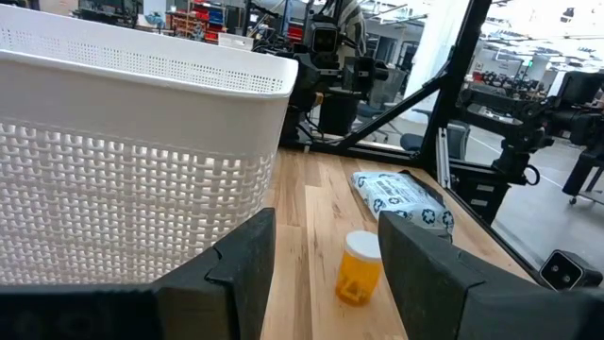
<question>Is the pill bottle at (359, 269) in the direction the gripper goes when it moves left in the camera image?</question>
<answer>no</answer>
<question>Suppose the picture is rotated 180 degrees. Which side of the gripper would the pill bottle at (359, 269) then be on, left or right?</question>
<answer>left</answer>
